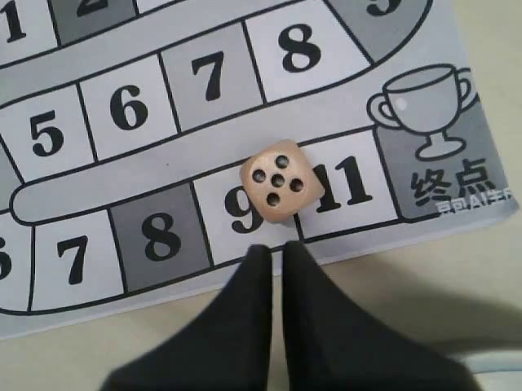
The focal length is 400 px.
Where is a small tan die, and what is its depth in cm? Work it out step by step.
Position in the image: (280, 181)
Opposite edges: (250, 200), (308, 162)
Size in the image = √((308 − 250)² + (200 − 162)²) = 69 px
Actual size ≈ 2.9 cm
Depth = focal length × actual size ÷ size in the image = 400 × 2.9 ÷ 69 = 16.8 cm
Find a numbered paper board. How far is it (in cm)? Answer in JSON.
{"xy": [139, 103], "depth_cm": 20.8}
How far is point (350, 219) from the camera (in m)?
0.19
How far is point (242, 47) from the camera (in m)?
0.20
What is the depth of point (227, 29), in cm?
20.3
